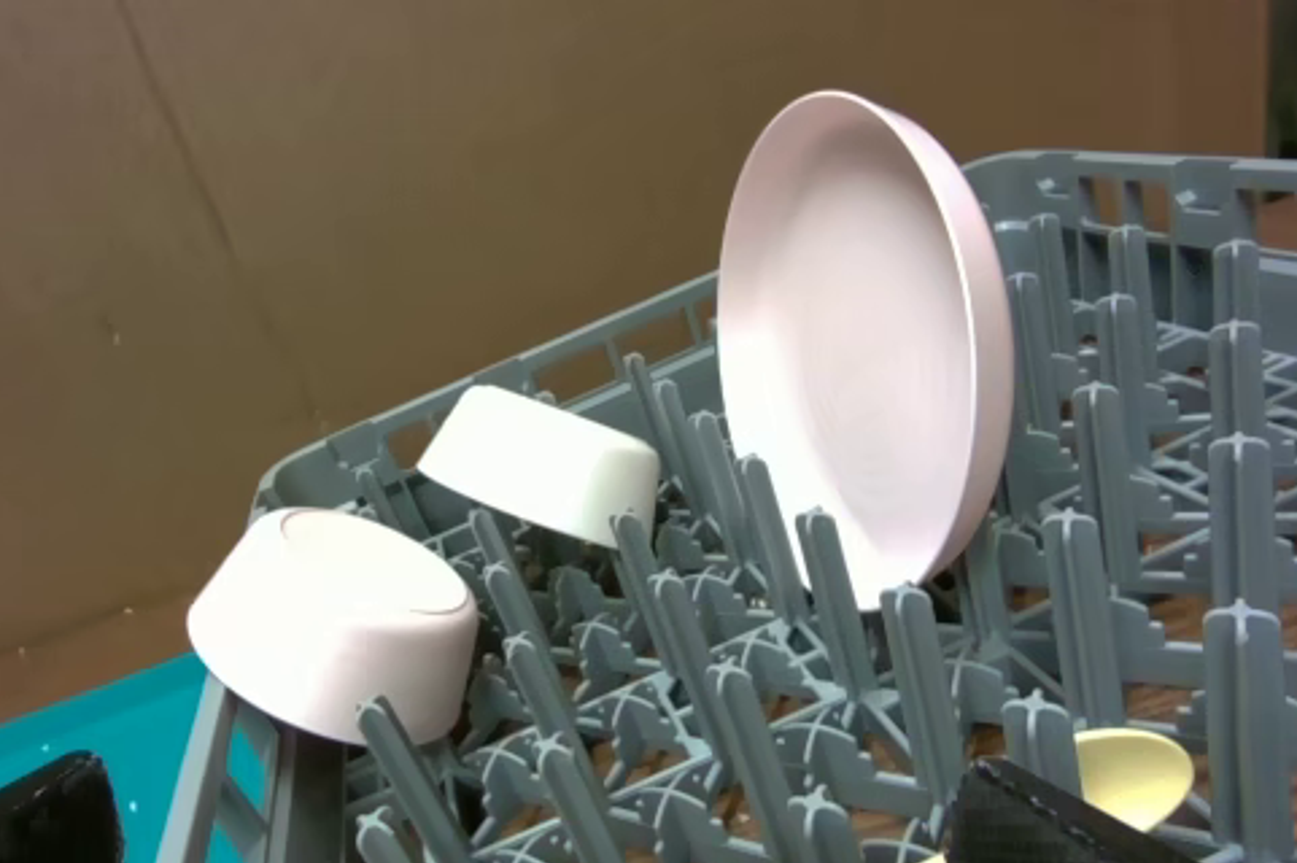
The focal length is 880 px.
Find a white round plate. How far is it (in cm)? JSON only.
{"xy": [866, 322], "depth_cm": 34.0}
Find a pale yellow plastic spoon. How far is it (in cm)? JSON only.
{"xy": [1136, 767], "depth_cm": 23.2}
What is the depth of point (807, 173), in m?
0.34
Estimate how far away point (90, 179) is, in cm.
54.0
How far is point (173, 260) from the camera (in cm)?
56.4
